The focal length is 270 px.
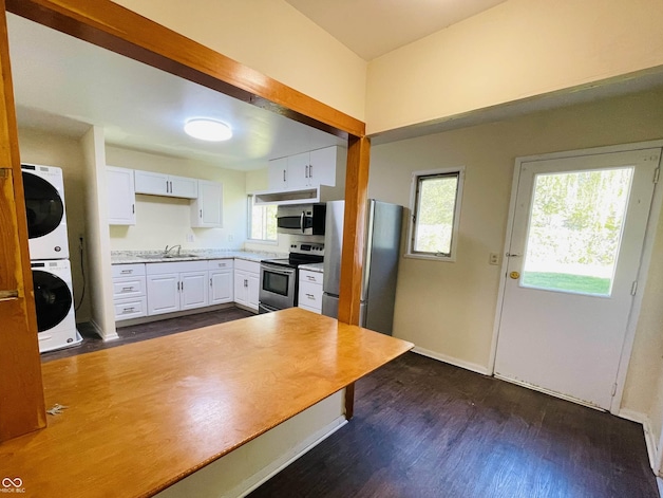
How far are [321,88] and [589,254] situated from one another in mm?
2456

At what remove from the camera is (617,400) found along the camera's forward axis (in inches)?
84.0

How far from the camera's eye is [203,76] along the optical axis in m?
0.95

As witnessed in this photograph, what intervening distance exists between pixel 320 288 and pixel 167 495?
7.15 ft

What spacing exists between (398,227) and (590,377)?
2061 mm

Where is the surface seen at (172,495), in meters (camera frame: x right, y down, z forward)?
(-0.65, 1.00, 1.10)

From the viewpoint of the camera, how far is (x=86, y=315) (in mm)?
3527

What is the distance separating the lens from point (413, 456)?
1695mm

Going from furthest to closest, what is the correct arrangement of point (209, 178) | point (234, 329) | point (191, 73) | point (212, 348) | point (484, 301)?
point (209, 178), point (484, 301), point (234, 329), point (212, 348), point (191, 73)

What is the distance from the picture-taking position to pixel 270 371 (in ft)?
3.49

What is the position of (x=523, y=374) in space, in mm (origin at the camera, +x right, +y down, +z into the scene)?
(1767, 1160, 2518)

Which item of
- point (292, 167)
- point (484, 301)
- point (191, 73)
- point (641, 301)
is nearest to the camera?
point (191, 73)

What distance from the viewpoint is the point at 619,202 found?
209cm

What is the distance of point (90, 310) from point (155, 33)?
4.05m

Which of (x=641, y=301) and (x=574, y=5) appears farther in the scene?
(x=641, y=301)

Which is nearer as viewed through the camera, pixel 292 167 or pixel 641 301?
pixel 641 301

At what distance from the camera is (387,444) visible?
178cm

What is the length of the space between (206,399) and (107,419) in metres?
0.26

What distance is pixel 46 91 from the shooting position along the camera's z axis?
2080mm

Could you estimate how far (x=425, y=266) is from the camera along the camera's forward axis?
120 inches

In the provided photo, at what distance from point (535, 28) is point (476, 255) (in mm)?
2017

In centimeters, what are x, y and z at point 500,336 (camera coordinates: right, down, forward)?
(161, 84, 260)

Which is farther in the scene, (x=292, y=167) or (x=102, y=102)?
(x=292, y=167)
